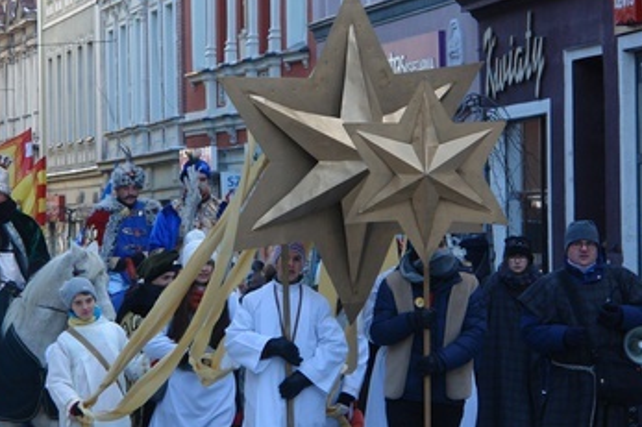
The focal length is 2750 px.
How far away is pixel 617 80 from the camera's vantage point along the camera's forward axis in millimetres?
28058

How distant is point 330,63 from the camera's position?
1491 cm

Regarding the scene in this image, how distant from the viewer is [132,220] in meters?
23.7

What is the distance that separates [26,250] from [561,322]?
485 cm

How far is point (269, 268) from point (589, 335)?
325 cm

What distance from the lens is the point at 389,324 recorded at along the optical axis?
1414 centimetres

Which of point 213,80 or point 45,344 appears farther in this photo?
point 213,80

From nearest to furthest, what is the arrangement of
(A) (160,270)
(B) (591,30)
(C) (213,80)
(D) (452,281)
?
(D) (452,281)
(A) (160,270)
(B) (591,30)
(C) (213,80)

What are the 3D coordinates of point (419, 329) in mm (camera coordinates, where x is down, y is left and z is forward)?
(598, -503, 14098)

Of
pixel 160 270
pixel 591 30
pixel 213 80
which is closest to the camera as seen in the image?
pixel 160 270

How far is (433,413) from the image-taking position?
14.1m

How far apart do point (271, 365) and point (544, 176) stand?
16735 millimetres

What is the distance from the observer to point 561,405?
576 inches

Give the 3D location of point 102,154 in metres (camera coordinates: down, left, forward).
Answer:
(-1.34, 4.93, 61.94)

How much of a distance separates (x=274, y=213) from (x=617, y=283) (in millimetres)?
1875

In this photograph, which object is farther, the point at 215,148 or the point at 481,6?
the point at 215,148

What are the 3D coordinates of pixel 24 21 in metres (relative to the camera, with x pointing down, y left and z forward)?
(-5.19, 7.98, 73.93)

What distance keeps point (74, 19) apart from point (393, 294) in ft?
174

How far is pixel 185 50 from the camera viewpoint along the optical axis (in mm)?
52662

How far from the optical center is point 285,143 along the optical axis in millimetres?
14807

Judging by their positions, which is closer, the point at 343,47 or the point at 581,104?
the point at 343,47

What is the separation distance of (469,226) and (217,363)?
6.18ft

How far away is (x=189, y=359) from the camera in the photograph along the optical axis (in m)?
16.2
